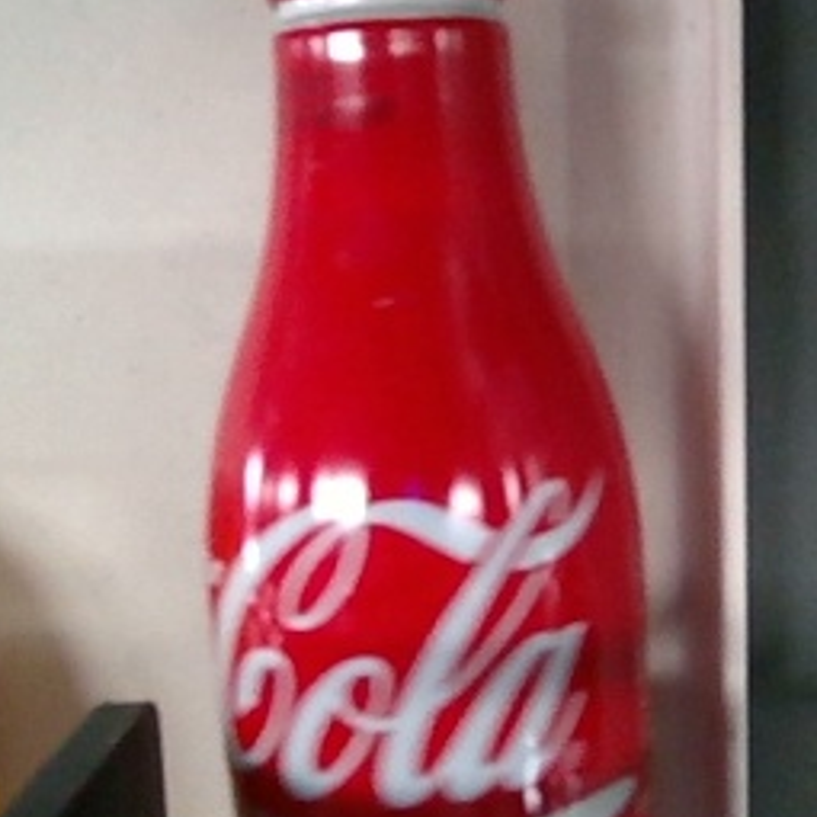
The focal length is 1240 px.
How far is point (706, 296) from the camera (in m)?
0.172
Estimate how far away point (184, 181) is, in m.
0.180
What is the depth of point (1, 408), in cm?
18.5
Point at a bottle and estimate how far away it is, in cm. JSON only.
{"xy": [427, 575], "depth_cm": 12.8}
